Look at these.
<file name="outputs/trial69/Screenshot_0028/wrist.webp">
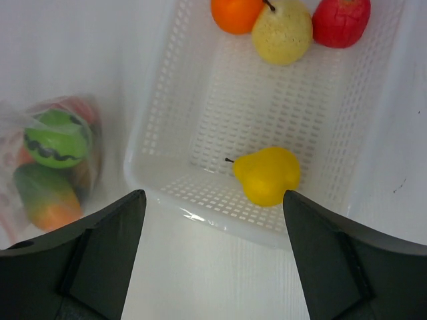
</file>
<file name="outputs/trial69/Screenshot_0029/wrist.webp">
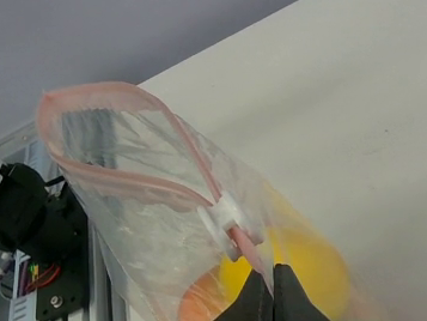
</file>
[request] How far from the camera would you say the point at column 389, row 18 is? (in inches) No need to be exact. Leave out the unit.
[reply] 24
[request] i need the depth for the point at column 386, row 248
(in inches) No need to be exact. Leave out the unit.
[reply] 17
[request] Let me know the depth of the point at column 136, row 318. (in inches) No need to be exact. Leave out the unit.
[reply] 20
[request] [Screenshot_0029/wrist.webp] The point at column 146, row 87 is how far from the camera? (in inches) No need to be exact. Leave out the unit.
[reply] 30
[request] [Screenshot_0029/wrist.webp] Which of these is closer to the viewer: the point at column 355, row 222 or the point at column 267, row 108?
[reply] point at column 355, row 222
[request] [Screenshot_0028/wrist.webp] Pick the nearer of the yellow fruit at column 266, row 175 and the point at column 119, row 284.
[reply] point at column 119, row 284
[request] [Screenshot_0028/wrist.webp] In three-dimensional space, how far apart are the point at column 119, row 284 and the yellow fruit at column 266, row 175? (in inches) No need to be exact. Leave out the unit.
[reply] 9
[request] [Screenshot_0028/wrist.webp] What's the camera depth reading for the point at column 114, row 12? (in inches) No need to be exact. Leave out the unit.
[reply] 18
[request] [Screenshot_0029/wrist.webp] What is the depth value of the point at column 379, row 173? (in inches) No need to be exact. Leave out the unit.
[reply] 19
